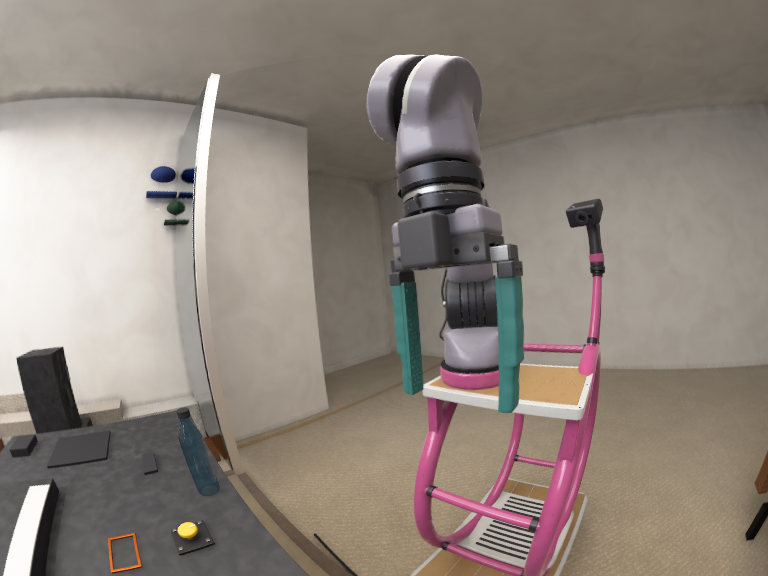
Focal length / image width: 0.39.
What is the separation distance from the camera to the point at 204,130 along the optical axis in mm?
1294

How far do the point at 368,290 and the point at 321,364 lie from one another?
7.311 ft

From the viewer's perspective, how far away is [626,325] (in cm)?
260.8

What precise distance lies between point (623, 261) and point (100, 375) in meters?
4.984

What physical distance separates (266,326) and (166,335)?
0.881 metres

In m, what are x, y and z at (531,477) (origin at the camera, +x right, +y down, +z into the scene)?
(0.897, 1.153, 1.398)

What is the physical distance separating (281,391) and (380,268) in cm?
306.6

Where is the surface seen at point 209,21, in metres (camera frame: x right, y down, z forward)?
(-1.101, -1.681, 1.097)

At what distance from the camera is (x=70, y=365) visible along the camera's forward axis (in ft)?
3.916

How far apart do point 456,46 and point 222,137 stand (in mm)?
2082

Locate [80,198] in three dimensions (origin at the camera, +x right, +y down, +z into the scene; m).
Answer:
(-2.195, -0.647, 1.271)

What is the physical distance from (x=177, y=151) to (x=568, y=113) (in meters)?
3.947

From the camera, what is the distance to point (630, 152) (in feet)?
7.685

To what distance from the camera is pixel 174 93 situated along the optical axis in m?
1.683

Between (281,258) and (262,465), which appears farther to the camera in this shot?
(281,258)

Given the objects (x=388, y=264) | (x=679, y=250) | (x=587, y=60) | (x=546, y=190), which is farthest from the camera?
(x=388, y=264)

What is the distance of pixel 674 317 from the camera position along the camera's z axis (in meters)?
2.172

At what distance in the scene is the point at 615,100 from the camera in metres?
2.044

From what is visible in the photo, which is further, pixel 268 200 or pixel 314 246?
pixel 314 246

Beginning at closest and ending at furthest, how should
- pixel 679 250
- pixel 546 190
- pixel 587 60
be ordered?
pixel 587 60
pixel 679 250
pixel 546 190

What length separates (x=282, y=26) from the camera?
1342mm

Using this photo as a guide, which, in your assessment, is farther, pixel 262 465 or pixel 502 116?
pixel 502 116

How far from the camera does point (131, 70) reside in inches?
47.19
